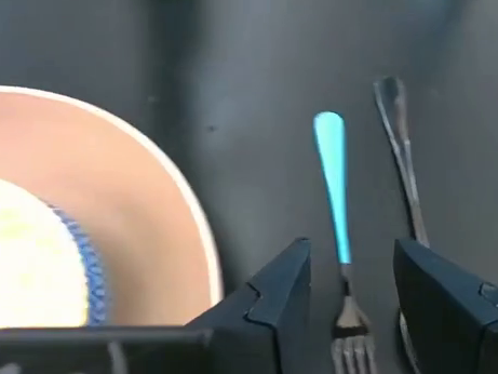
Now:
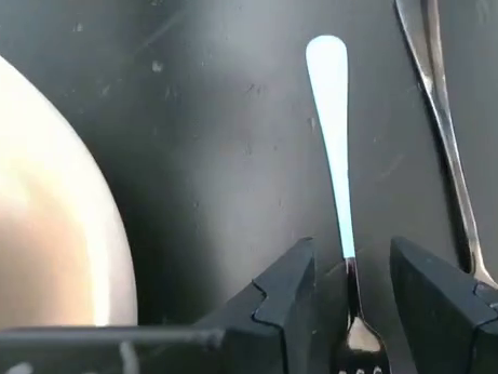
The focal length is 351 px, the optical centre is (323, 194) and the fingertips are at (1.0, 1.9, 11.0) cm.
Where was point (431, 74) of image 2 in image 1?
[399, 139]
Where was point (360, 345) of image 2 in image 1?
[353, 324]
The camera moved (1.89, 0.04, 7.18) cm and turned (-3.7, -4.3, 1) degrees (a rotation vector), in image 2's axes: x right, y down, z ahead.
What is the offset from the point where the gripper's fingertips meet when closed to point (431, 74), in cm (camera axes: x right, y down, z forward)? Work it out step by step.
Same point in image 1: (399, 139)
Lens distortion: small
Without the rotation = (399, 139) rotated by (3.7, 4.3, -1) degrees = (427, 113)
Shift in y = 113 - 74 = 39 px
Pixels from centre = 113 - 194 = -81 px
Depth = (focal length × move down - pixels from centre × move ahead) / shift = (351 × 0.04 - (-81) × 7.18) / 39 = (14.04 - (-581.58)) / 39 = 595.62 / 39 = 15.3 cm
Right of the camera = (x - centre x) × depth / focal length = (431 - 323) × 15.3 / 351 = 4.7 cm
Down from the camera = (y - centre y) × depth / focal length = (74 - 194) × 15.3 / 351 = -5.2 cm
From the fingertips = (right, down, depth) - fingertips = (4.7, -5.2, 15.3) - (1.0, 1.9, 11.0) = (3.7, -7.1, 4.3) cm
Would closing now pinch that exact spot? no
